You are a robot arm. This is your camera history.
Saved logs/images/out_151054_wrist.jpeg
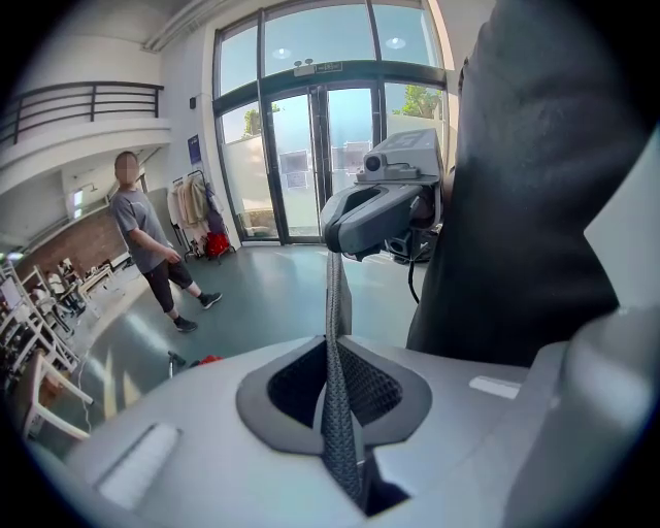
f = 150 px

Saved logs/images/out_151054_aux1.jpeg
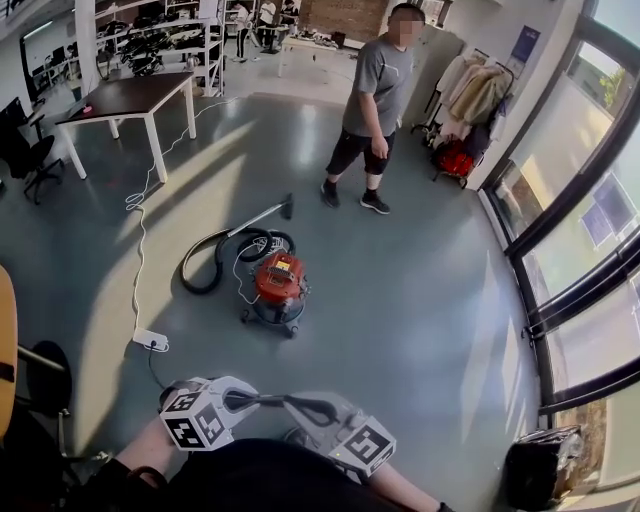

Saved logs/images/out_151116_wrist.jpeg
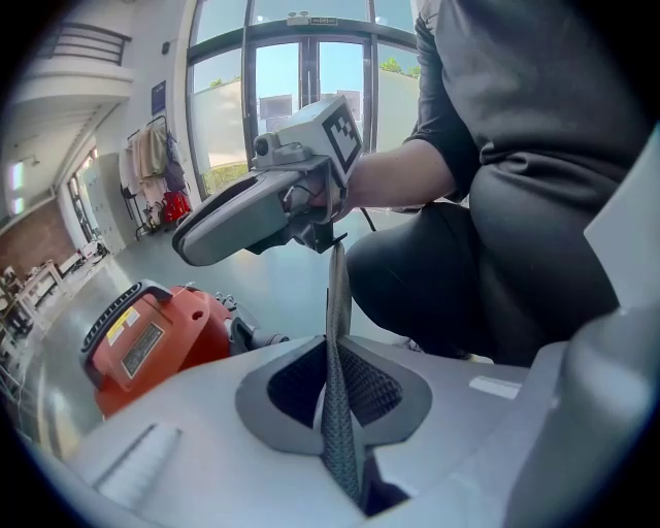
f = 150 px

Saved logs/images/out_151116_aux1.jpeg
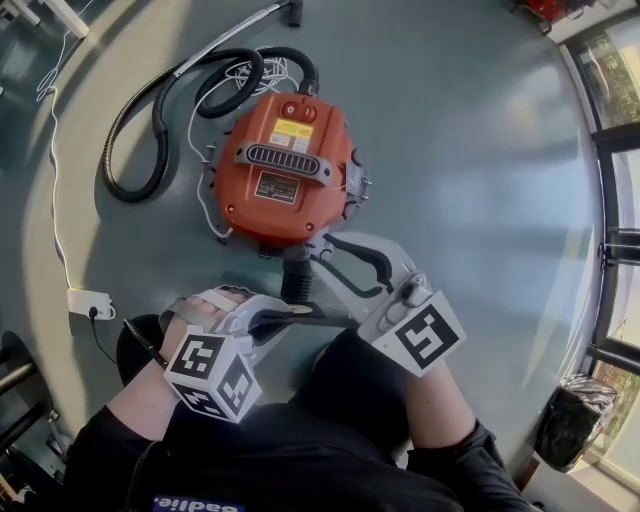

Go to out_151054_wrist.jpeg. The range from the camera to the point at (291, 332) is 4.0 ft.
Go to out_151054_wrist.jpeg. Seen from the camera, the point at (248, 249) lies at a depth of 8.5 ft.
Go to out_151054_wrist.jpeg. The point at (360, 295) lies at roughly 5.0 ft from the camera.
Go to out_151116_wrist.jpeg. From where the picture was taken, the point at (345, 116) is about 0.4 ft away.
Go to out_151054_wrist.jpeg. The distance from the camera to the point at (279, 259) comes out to 7.2 ft.
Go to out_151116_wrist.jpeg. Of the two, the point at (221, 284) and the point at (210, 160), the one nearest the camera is the point at (221, 284).
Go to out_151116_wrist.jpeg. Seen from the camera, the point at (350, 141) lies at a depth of 0.4 ft.
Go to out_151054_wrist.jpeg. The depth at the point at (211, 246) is 7.0 ft.
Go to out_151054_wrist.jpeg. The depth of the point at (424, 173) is 0.4 ft.
